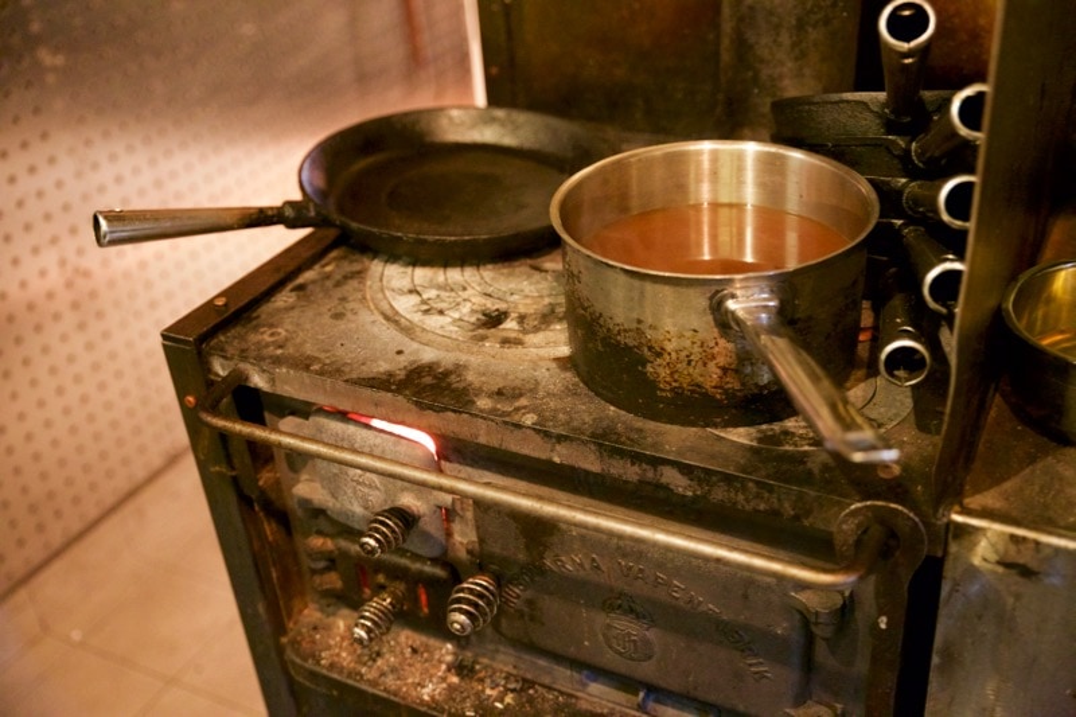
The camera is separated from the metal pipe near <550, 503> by 1.06 m.
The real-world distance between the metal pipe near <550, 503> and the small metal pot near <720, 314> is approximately 0.18 m.
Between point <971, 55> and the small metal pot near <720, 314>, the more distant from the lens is point <971, 55>.
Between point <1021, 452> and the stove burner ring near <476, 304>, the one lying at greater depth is the stove burner ring near <476, 304>.
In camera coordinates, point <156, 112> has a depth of 1.78 m.
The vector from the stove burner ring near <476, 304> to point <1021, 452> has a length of 0.46 m.
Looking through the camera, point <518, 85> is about 1.54 m away.
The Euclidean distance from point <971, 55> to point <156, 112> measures 0.94 m.
